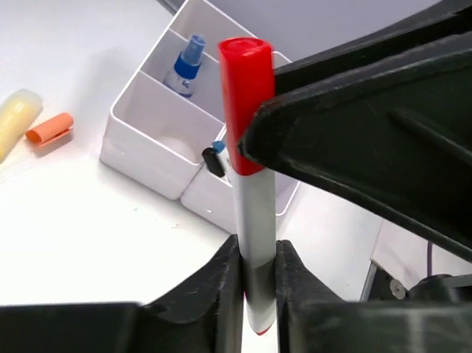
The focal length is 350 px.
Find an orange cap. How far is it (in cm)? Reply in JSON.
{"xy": [56, 126], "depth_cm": 32.0}
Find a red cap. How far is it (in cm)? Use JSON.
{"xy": [247, 64], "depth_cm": 7.6}
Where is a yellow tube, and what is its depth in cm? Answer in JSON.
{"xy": [11, 121], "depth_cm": 30.7}
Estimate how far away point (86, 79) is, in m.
0.386
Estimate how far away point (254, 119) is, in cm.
8.2
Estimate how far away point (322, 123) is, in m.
0.081
